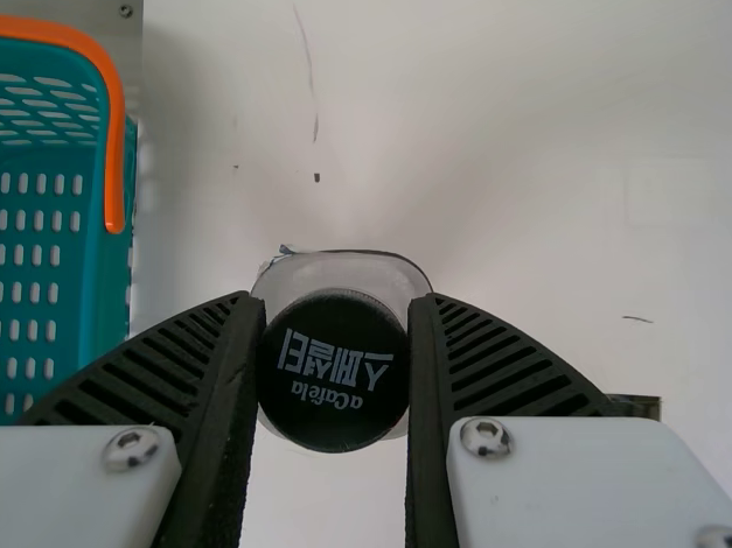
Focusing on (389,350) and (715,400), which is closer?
(389,350)

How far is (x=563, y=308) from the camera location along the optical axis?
0.331m

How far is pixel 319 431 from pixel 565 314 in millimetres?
272

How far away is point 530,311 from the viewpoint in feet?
1.082

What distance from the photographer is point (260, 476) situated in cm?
32.0

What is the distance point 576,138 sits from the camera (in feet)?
1.095

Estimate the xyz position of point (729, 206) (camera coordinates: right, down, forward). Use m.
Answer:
(0.274, -0.051, 0.338)

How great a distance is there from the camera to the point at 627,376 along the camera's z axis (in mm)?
332

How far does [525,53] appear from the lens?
33.3 centimetres

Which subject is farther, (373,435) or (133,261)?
(133,261)

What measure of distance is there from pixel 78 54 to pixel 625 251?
393 mm

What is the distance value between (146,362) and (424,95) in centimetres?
29.3

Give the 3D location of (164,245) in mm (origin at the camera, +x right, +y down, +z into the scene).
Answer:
(-142, -20, 320)

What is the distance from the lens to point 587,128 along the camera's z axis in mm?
334

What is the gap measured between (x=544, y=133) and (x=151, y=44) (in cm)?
29.4

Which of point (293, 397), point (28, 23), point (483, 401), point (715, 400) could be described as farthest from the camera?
point (715, 400)

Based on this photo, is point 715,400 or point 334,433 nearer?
point 334,433

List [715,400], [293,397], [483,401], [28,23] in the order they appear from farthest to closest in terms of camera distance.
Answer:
[715,400]
[28,23]
[293,397]
[483,401]

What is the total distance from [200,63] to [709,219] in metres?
0.394

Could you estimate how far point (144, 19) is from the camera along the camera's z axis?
324mm

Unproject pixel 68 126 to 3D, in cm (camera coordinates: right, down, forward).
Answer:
(-23.8, -11.8, 35.9)

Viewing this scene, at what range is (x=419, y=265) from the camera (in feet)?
1.073

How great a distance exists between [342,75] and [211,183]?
0.403 feet
